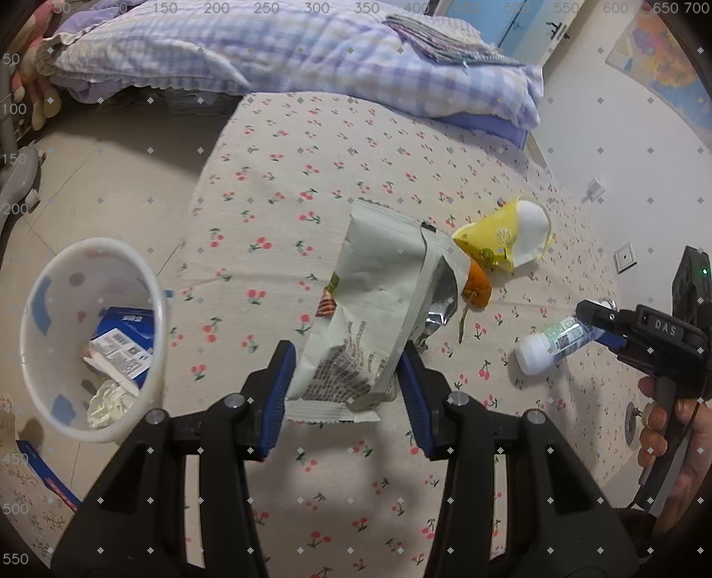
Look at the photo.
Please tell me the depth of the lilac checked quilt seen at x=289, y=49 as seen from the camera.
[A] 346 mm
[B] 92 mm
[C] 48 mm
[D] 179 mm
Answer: [A]
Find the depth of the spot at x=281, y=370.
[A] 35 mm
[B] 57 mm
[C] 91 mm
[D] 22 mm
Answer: [C]
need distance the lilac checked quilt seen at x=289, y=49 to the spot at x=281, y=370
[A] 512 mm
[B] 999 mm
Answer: [A]
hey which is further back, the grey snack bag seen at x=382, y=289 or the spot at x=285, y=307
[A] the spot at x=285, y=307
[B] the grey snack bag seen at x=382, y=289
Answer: [A]
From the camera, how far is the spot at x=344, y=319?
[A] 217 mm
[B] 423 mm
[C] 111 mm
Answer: [C]
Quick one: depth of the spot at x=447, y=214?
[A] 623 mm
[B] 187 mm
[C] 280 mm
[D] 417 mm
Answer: [C]
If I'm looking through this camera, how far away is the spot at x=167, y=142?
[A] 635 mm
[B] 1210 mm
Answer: [A]
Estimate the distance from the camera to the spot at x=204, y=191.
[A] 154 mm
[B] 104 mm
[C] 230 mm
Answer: [C]
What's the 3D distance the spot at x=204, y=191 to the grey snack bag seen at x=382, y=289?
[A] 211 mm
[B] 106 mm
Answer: [A]
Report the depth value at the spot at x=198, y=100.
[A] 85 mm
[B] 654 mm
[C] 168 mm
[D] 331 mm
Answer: [B]
